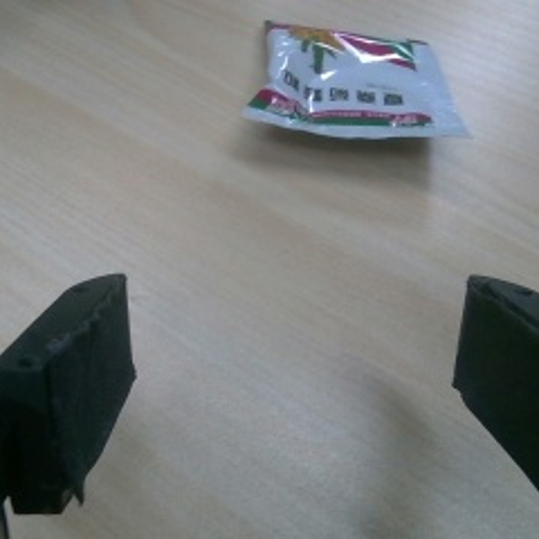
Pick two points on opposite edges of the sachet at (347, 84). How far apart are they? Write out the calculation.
Physical size ≈ 6.7 cm
Edge pixels: (268, 74), (453, 98)
Size in pixels = √((453 - 268)² + (98 - 74)²) = 187 px
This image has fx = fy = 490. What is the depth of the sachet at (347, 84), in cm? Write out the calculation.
Distance = focal length × physical size / size in pixels = 490 × 6.7 / 187 = 17.6 cm
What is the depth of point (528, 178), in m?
0.165
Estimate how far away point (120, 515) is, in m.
0.103
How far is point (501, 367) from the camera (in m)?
0.082
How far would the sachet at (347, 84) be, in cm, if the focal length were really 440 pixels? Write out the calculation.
Distance = focal length × physical size / size in pixels = 440 × 6.7 / 187 = 15.8 cm
